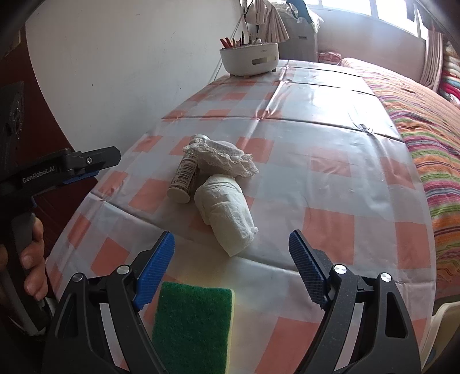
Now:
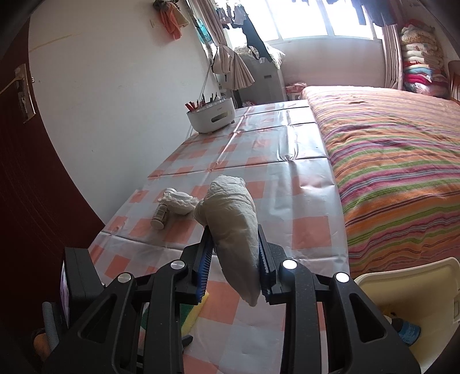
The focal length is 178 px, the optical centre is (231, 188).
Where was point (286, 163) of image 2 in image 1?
[365, 135]
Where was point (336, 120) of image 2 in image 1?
[397, 102]
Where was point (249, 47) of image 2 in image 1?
[288, 3]
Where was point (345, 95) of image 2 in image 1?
[393, 78]
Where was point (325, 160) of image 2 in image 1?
[404, 145]
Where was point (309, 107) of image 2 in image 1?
[361, 77]
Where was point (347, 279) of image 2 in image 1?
on the gripper
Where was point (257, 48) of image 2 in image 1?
[297, 7]
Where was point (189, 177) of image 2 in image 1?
[226, 123]
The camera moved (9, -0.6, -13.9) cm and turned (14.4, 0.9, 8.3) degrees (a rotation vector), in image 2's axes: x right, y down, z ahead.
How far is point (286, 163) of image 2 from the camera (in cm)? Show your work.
In image 1: (365, 135)
Lens distortion: too large to triangulate
Depth ≈ 39.3 cm
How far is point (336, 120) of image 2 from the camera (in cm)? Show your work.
In image 1: (397, 102)
Lens distortion: too large to triangulate
Depth ≈ 51.2 cm
